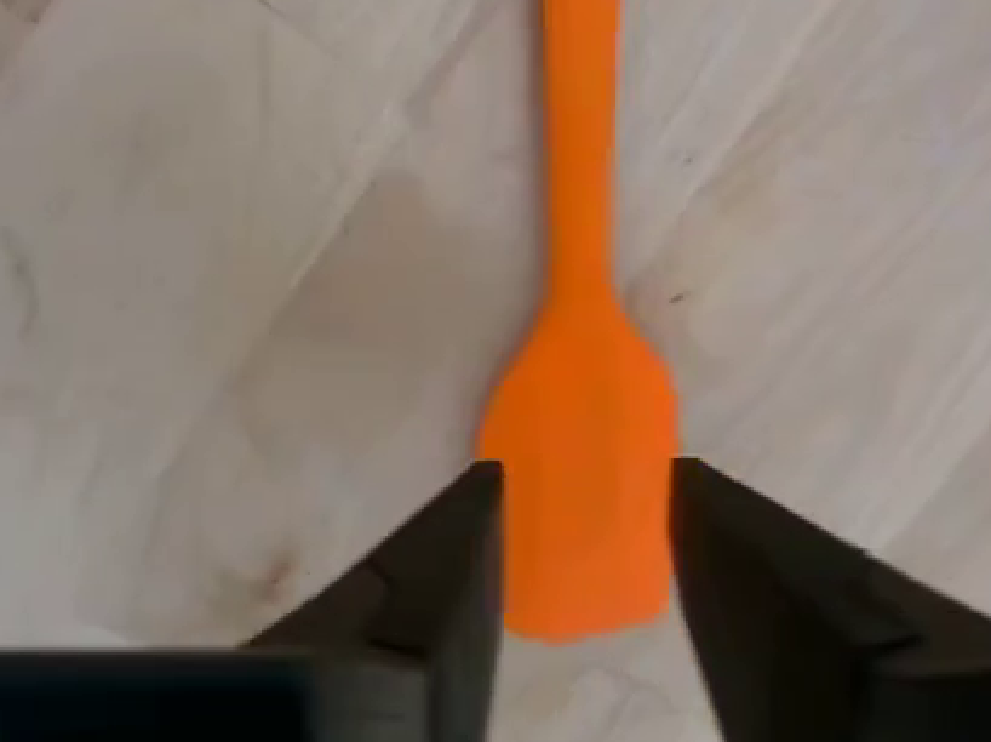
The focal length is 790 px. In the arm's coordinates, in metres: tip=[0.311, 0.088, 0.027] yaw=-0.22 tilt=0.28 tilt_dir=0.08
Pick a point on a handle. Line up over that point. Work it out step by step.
Handle: pixel (582, 124)
Going straight down, the gripper lands at: (527, 422)
Offset right in the image ≈ 0.009 m
Offset up in the image ≈ 0.049 m
Image right, in the arm's axes = (cos(yaw), sin(yaw)) = (cos(-0.22), sin(-0.22)) = (0.976, -0.218)
Image up, in the arm's axes = (-sin(yaw), cos(yaw)) = (0.218, 0.976)
Move = offset right × image right + offset up × image up = 0.009 × (0.976, -0.218) + 0.049 × (0.218, 0.976) = (0.019, 0.046) m
New position = tip + move = (0.311, 0.088) + (0.019, 0.046) = (0.330, 0.134) m
Length of the move = √(0.019² + 0.046²) = 0.050 m
Lined up to begin with (within 0.02 m)? 0.050 ≥ 0.02, so no
